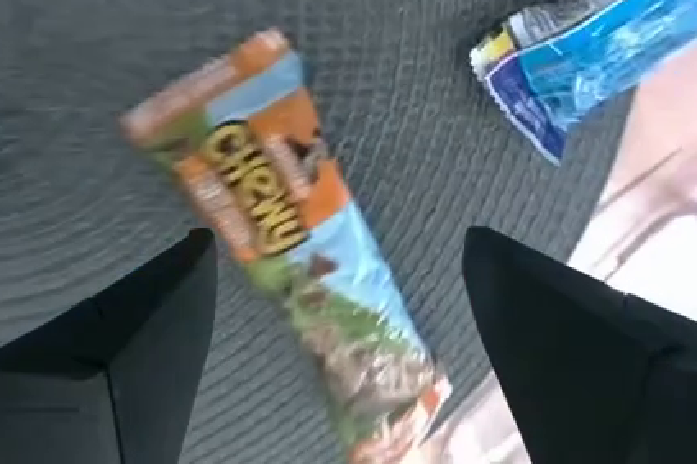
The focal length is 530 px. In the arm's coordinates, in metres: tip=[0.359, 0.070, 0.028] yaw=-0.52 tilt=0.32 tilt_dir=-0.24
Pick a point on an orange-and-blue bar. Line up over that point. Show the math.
Orange-and-blue bar: at (281, 228)
Where the gripper would land: (319, 221)
Error right in the image ≈ -0.010 m
Error up in the image ≈ -0.001 m
Image right, in the arm's axes = (cos(yaw), sin(yaw)) = (cos(-0.52), sin(-0.52)) = (0.868, -0.497)
Image up, in the arm's axes = (-sin(yaw), cos(yaw)) = (0.497, 0.868)
Move = error right * image right + error up * image up = -0.010 * (0.868, -0.497) + (-0.001) * (0.497, 0.868) = (-0.009, 0.004) m
New position = tip + move = (0.359, 0.070) + (-0.009, 0.004) = (0.350, 0.074) m
Distance to move = sqrt((-0.009)^2 + 0.004^2) = 0.010 m
Lined up before the move (within 0.02 m)? 0.010 < 0.02, so yes
